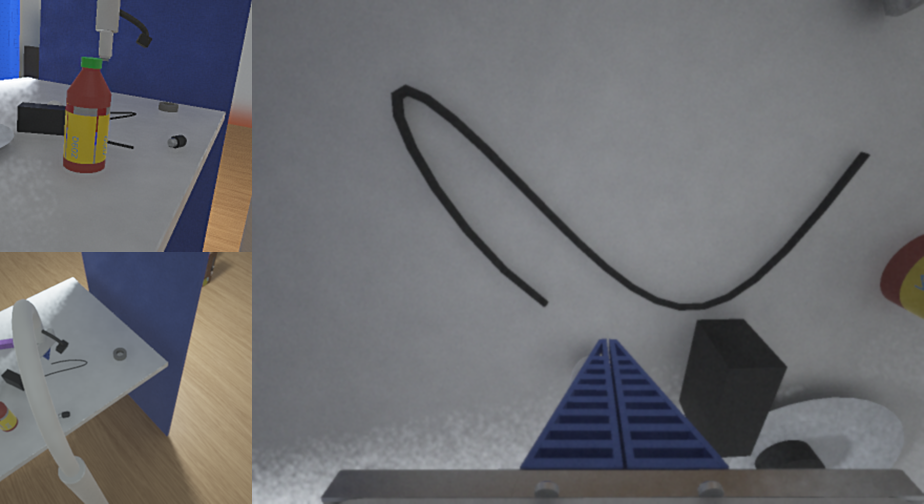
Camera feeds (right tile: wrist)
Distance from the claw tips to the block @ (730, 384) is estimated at 0.128 meters.
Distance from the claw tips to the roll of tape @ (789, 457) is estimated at 0.311 meters.
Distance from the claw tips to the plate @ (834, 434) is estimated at 0.350 meters.
